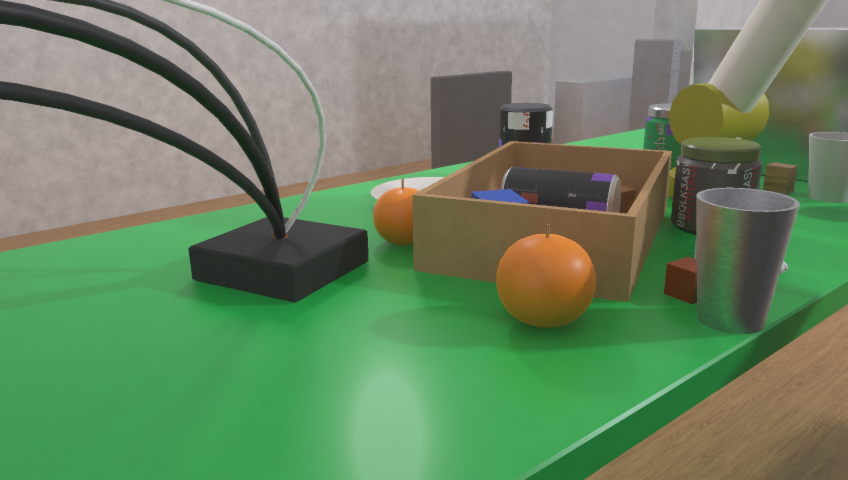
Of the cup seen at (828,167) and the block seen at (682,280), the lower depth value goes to the block.
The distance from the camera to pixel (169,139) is 465 millimetres.
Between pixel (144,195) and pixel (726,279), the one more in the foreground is pixel (726,279).
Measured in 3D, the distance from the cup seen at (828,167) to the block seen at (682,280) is 416 millimetres.
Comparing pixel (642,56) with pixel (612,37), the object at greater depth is pixel (612,37).
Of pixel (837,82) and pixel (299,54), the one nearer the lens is pixel (837,82).
